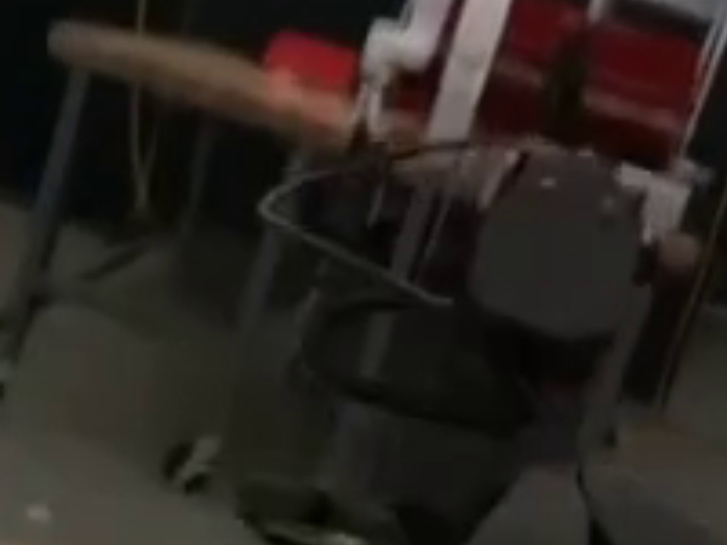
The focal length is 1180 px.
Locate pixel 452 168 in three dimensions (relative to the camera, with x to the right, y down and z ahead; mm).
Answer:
(221, -248, 2848)

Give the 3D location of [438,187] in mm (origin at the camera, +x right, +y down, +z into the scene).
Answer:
(190, -208, 2907)

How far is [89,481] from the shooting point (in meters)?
2.967

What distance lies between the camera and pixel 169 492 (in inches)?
119.70

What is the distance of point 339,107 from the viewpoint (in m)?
3.203

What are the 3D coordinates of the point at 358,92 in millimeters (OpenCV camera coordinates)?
(-6, -470, 3127)

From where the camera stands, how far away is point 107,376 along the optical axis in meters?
3.666

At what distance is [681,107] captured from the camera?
434.5cm

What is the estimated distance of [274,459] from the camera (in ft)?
11.014

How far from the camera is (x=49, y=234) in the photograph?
3237 mm

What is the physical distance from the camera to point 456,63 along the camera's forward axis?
2.844 meters

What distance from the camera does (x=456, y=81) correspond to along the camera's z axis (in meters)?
2.862
